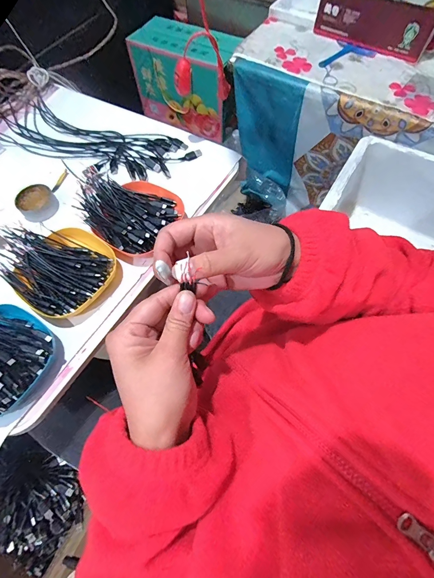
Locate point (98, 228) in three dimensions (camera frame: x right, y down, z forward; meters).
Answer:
(-0.186, -0.096, 0.465)

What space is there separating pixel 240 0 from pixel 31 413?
1067 millimetres

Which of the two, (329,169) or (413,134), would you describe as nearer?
(413,134)

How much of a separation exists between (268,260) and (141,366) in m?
0.136

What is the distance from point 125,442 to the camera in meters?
0.216

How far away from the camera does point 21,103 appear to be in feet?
2.171

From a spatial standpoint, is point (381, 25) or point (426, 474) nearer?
point (426, 474)

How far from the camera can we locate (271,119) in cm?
76.2

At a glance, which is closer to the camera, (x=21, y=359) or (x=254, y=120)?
(x=21, y=359)

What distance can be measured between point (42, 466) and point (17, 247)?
0.468 meters

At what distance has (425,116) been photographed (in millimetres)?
582

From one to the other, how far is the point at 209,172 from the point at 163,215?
141 millimetres

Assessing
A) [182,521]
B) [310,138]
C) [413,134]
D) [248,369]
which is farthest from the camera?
[310,138]

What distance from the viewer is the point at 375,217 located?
803 mm

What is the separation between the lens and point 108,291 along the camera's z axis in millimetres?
457

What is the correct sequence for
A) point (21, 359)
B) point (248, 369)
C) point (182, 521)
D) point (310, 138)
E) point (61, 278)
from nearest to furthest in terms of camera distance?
point (182, 521), point (248, 369), point (21, 359), point (61, 278), point (310, 138)

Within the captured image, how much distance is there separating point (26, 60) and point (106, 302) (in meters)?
0.624

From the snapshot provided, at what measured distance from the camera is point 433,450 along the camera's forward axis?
18.1 centimetres

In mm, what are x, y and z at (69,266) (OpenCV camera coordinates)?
(-218, -34, 440)

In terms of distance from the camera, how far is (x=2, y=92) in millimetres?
651

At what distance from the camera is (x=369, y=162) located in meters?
0.682

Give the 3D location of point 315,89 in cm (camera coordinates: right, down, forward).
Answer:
(20.9, -42.4, 63.0)

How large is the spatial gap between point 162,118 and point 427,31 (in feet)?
2.458
